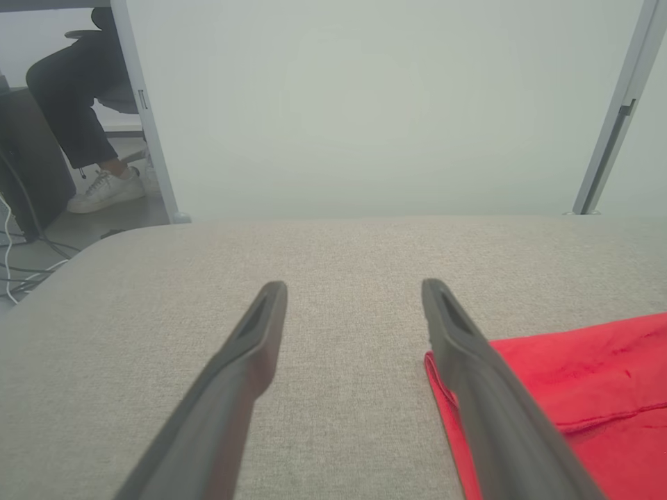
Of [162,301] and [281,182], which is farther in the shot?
[281,182]

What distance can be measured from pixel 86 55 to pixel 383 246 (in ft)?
4.824

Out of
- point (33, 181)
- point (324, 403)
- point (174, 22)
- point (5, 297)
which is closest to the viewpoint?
point (324, 403)

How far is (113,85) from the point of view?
1.387m

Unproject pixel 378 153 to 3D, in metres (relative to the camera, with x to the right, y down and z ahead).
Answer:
(0.099, -0.210, 0.748)

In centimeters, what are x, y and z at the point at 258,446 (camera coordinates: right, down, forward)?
(-4.6, 12.1, 20.5)

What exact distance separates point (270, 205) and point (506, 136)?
552 mm

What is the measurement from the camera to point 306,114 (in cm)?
71.4

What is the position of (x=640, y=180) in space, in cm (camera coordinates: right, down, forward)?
(74.7, -17.1, 76.3)

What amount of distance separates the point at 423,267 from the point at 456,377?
0.290 m

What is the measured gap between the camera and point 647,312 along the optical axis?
0.926 feet

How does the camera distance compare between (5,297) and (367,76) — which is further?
(5,297)

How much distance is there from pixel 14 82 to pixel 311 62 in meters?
1.212

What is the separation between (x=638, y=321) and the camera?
0.258 metres

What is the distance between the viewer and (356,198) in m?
0.802

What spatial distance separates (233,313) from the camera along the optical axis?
1.005 ft

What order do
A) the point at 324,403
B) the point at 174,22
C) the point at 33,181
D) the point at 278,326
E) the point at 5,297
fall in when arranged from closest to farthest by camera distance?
the point at 278,326 → the point at 324,403 → the point at 174,22 → the point at 5,297 → the point at 33,181

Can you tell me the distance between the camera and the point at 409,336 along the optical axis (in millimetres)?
271

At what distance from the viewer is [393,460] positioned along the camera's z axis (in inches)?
7.65

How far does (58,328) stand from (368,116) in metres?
0.616

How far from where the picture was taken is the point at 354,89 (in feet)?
2.258

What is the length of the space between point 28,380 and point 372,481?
0.267 metres

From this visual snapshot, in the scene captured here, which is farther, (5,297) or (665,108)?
(5,297)
